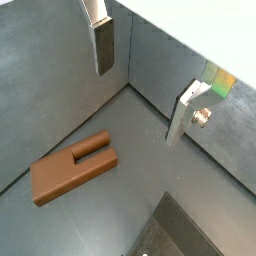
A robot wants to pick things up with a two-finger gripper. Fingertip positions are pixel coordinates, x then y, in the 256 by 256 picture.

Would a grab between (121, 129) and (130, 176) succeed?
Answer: No

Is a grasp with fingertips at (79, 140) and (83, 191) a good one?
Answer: Yes

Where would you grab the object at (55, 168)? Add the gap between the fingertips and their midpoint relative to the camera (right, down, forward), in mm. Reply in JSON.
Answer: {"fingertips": [[78, 139], [94, 187]], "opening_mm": 90, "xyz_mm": [-77, 48, 308]}

